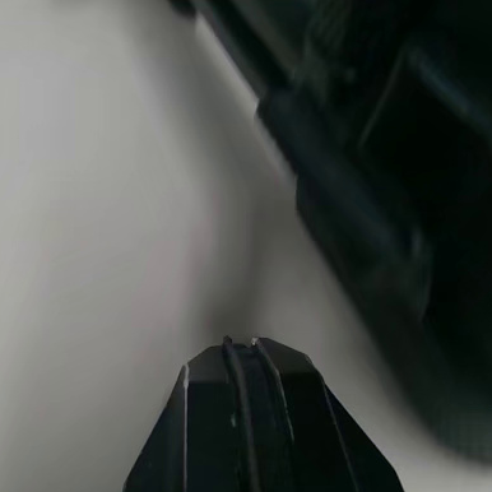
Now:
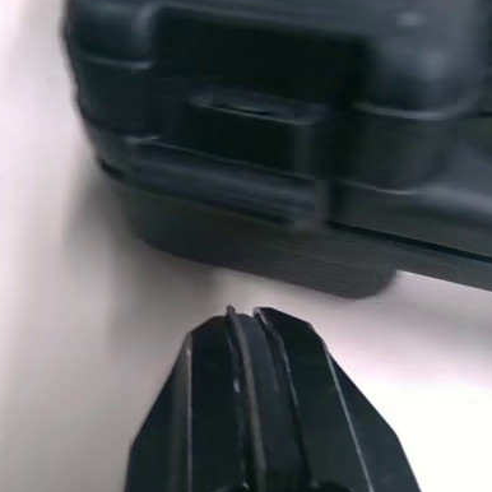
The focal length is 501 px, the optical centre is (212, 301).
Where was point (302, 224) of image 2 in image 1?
moved
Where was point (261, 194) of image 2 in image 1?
moved
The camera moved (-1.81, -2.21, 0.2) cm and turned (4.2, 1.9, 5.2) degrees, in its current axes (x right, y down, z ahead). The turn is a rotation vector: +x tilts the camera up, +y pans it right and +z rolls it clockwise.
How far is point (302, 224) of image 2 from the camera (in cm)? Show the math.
Match in image 1: it moved, so can't triangulate
Estimated depth ~ 8.3 cm
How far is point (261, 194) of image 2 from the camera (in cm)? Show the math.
Match in image 1: it moved, so can't triangulate
Estimated depth ~ 8.2 cm
